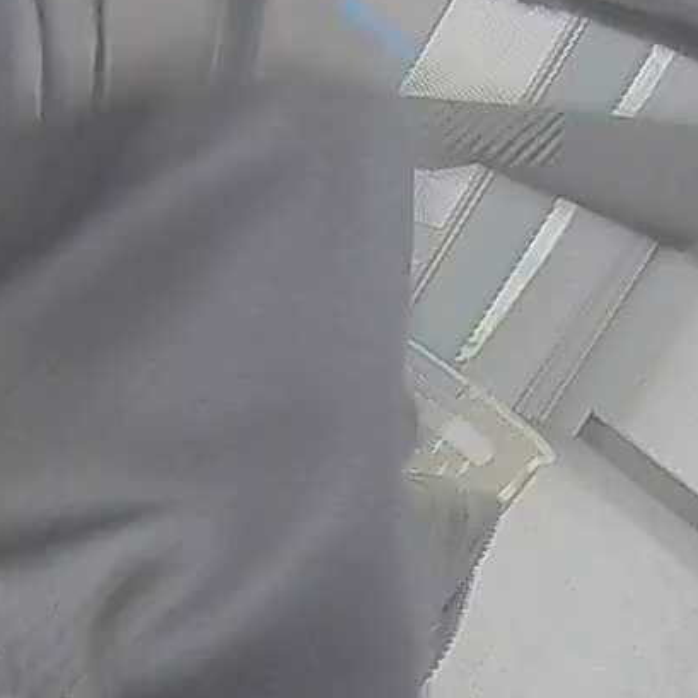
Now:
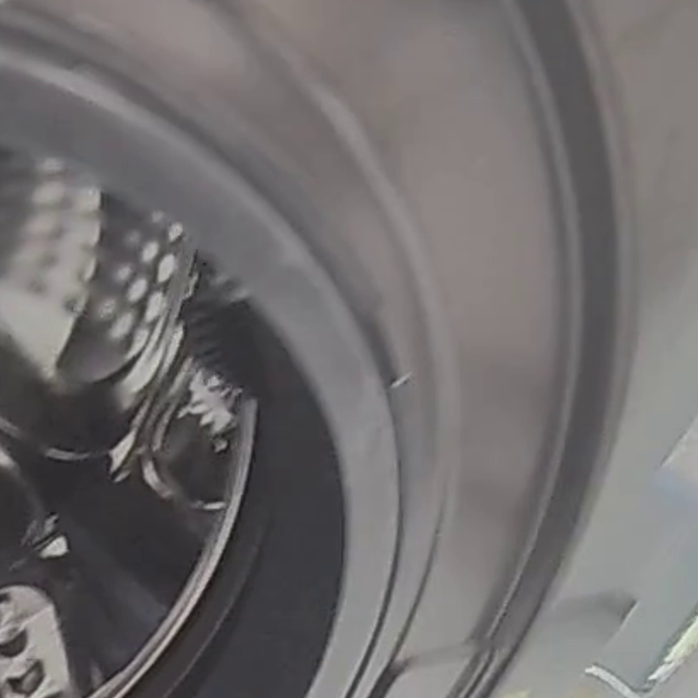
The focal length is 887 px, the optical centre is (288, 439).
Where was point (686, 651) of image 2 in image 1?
[489, 331]
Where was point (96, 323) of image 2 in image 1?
out of view
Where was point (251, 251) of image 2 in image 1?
out of view
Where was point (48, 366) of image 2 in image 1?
out of view
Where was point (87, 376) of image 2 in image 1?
out of view
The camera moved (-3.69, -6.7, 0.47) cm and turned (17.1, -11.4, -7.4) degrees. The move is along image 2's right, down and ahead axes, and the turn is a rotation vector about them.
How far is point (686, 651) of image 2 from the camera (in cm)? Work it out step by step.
Match in image 1: (489, 331)
Lens distortion: too large to triangulate
Depth ≈ 190.0 cm
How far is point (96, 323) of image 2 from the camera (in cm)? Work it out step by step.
Match in image 1: out of view, so can't triangulate
Depth ≈ 52.5 cm
